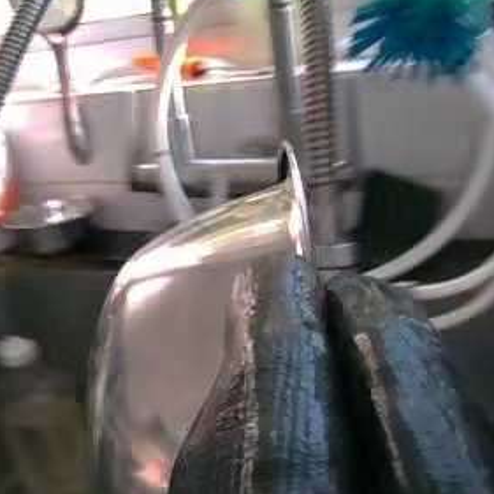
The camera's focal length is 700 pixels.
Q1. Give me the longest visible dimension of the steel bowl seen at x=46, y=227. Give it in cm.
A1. 7.8

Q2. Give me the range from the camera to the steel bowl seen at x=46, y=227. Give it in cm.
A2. 62.2

